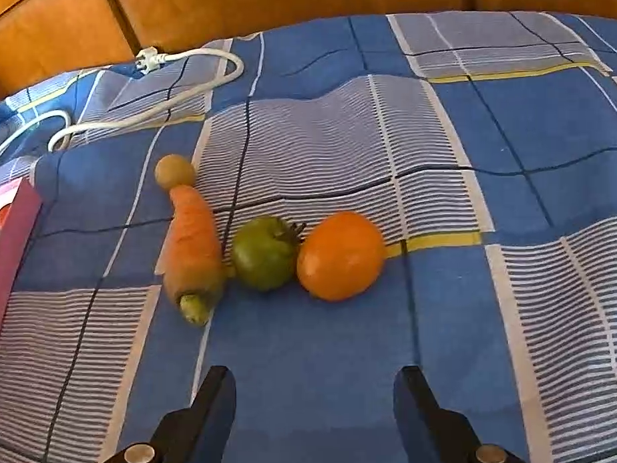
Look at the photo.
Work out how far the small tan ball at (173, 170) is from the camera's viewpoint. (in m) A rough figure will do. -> 0.24 m
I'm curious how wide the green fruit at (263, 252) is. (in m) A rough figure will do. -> 0.03 m
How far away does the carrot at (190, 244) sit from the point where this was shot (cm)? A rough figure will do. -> 18 cm
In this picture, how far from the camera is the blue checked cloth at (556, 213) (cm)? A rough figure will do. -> 18 cm
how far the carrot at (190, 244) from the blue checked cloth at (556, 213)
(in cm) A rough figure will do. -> 18 cm
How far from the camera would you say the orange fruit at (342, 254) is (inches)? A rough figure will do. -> 6 in
